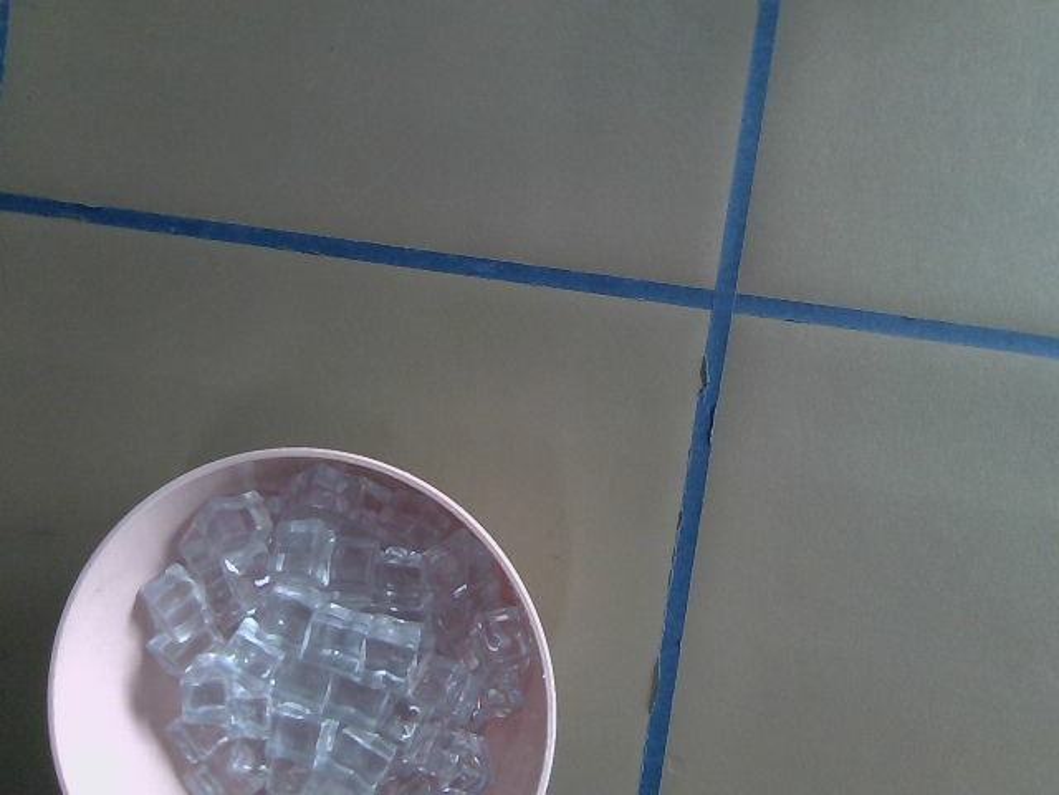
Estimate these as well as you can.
To pick up the ice at (303, 542), how wide is it across?

2.6 centimetres

Quick one: depth of the ice at (303, 542)?

33.3 centimetres

